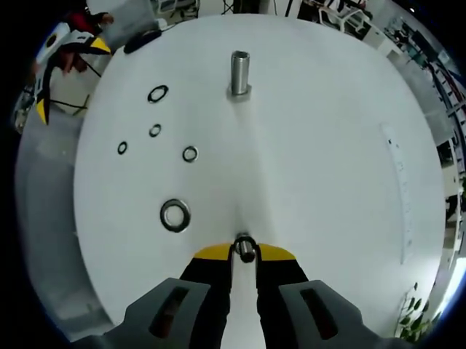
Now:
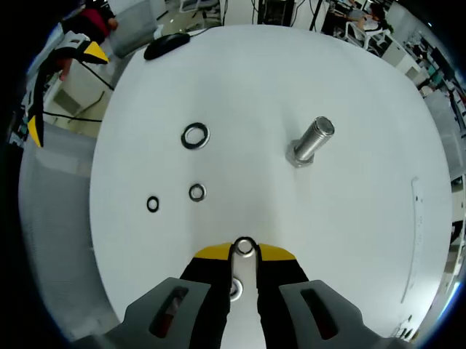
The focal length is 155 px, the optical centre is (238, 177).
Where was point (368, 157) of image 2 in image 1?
[317, 96]
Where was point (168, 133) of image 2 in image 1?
[140, 97]
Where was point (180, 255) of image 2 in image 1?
[140, 186]
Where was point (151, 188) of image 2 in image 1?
[124, 137]
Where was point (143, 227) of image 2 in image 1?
[114, 169]
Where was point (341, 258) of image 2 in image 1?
[300, 183]
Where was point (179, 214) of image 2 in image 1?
[142, 150]
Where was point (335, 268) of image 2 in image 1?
[296, 195]
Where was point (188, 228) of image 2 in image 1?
[148, 160]
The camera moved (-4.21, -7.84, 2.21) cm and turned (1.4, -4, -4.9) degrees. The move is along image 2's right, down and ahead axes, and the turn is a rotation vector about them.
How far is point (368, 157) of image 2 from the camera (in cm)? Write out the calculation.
In image 1: (317, 96)
Lens distortion: too large to triangulate
Depth ≈ 16.0 cm
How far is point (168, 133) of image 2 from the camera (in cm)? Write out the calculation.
In image 1: (140, 97)
Lens distortion: too large to triangulate
Depth ≈ 17.2 cm
